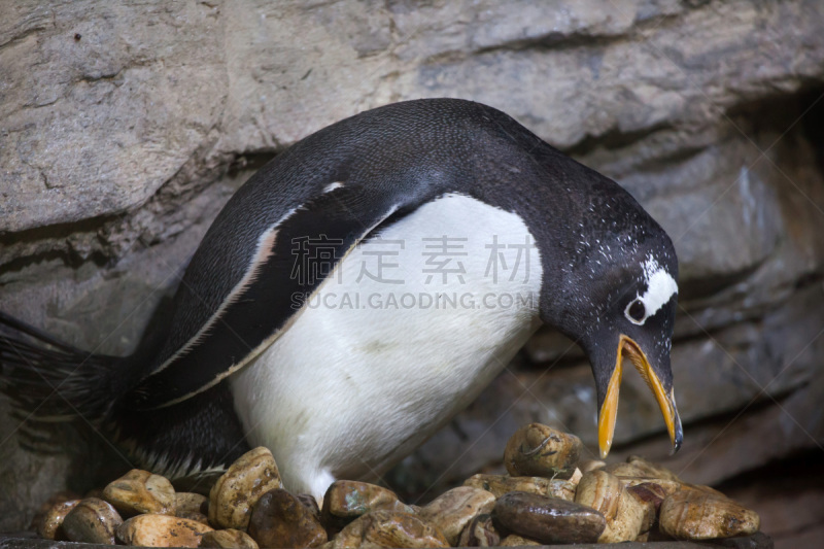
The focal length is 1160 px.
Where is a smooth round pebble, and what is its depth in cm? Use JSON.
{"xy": [548, 518], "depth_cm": 83.4}
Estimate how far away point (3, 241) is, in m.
1.049
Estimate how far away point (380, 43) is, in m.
1.228
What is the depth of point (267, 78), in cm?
119.2
